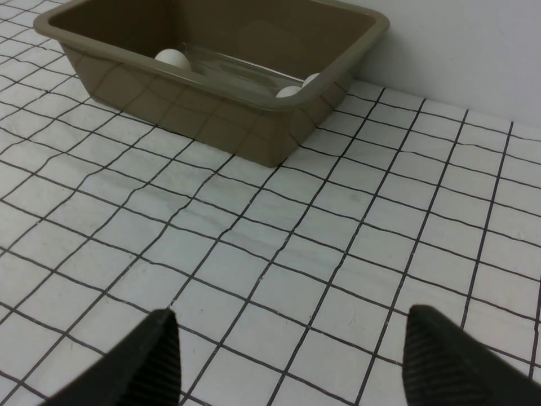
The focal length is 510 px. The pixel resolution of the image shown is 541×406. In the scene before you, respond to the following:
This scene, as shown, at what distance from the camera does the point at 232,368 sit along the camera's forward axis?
12.92 inches

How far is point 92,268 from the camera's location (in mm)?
389

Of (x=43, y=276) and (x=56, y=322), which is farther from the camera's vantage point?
(x=43, y=276)

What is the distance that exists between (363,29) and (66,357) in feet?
1.391

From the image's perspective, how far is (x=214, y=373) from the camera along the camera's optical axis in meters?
0.326

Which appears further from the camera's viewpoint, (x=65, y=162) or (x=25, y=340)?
(x=65, y=162)

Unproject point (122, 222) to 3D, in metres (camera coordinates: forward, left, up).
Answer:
(0.427, 0.123, -0.016)

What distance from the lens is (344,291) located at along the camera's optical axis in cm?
37.6

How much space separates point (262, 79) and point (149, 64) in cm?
19.2

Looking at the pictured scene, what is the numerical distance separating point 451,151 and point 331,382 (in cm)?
28.9

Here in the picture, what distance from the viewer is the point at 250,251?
0.405 m

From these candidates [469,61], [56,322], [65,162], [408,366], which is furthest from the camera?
[469,61]

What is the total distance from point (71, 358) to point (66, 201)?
161 mm

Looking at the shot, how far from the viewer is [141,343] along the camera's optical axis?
97 mm

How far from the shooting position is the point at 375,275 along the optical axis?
1.276 ft

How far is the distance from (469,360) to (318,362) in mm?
256

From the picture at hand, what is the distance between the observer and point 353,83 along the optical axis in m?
0.610

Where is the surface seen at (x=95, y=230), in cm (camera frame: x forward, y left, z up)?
(42.0, 14.3, -2.2)

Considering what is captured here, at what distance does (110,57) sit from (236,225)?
7.59 inches

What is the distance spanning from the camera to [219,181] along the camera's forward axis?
470 millimetres

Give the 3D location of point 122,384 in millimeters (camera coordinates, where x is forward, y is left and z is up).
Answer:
(83, 24, -29)

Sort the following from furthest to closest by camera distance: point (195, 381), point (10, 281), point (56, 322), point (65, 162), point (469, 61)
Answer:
point (469, 61), point (65, 162), point (10, 281), point (56, 322), point (195, 381)

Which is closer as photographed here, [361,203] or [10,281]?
[10,281]
